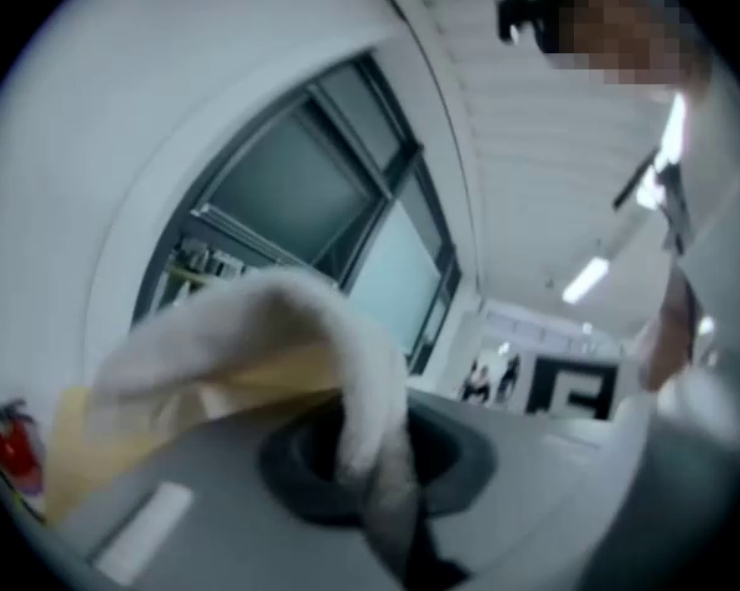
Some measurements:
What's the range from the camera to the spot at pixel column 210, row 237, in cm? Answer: Depth: 56.0 centimeters.
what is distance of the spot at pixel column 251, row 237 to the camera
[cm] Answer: It's 67.5 centimeters away.
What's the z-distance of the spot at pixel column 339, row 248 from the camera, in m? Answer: The camera is 1.247 meters from the spot at pixel column 339, row 248.
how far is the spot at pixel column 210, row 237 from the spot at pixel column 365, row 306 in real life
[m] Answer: It's about 1.035 meters.
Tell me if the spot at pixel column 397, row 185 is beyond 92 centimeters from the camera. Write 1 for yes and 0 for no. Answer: 1
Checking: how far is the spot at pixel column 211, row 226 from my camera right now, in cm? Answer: Its depth is about 54.9 centimeters.
